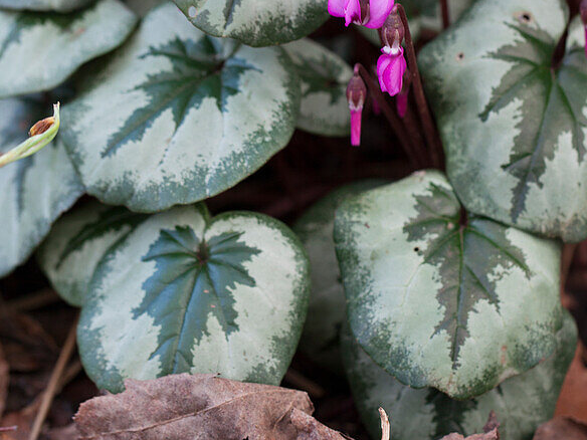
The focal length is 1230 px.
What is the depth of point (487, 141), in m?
0.338
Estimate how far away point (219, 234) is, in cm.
34.4
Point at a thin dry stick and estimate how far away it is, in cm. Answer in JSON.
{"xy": [53, 382], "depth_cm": 37.9}
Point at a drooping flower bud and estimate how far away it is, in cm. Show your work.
Location: (355, 103)
Edge pixels: (355, 147), (356, 64)
Apparent size = sqrt((356 - 355)**2 + (147 - 64)**2) = 83 px
Physical size ~ 2.1 cm
Depth = focal length * physical size / apparent size = 1230 * 2.1 / 83 = 31.1 cm
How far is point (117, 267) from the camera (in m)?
0.349
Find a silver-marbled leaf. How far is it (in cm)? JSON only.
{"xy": [539, 105], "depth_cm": 34.0}
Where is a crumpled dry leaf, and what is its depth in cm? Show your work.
Location: (191, 417)
Edge pixels: (74, 421), (311, 412)
Apparent size = sqrt((311 - 74)**2 + (421 - 412)**2) = 237 px
Physical size ~ 6.2 cm
Depth = focal length * physical size / apparent size = 1230 * 6.2 / 237 = 32.2 cm
